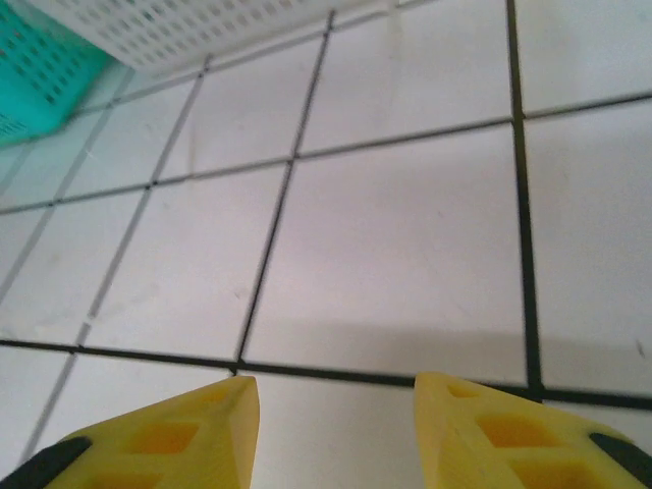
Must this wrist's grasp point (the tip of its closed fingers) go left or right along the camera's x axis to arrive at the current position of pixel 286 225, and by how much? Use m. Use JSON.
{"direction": "left", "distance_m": 0.019}

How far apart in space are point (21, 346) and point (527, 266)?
25.0cm

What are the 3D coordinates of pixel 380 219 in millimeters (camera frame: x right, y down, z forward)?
(21, -11, 156)

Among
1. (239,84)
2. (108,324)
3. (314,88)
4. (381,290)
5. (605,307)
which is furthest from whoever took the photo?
(239,84)

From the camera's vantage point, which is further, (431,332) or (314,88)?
(314,88)

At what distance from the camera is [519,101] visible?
0.156 meters

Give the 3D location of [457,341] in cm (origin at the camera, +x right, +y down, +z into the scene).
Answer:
(4.0, 2.8, 12.1)

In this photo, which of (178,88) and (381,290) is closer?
(381,290)

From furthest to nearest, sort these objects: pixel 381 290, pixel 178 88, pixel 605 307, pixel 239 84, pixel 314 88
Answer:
1. pixel 178 88
2. pixel 239 84
3. pixel 314 88
4. pixel 381 290
5. pixel 605 307

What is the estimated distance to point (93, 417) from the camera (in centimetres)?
16.9

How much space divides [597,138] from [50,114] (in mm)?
379

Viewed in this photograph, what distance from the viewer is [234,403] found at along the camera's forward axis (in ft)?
0.248

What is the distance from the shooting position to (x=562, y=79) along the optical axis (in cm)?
15.2

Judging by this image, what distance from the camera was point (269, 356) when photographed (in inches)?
5.78

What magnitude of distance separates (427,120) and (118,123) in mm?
246

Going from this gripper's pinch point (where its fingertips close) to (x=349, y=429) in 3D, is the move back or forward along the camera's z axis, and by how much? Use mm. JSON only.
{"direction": "forward", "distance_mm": 29}

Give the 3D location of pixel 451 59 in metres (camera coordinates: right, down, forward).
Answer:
(0.058, -0.087, 0.183)

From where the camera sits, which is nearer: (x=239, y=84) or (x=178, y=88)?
(x=239, y=84)

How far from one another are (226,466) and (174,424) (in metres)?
0.012

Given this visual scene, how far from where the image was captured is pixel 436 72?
18.3 cm

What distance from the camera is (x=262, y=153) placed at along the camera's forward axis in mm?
209

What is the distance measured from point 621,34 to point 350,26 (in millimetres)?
136

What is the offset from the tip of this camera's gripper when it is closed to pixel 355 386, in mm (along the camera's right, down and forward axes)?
(7, 9, 35)

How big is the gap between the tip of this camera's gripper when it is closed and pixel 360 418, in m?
0.035

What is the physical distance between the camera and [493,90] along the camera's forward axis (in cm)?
16.4

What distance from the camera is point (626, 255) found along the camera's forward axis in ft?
0.371

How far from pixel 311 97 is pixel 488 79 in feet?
0.297
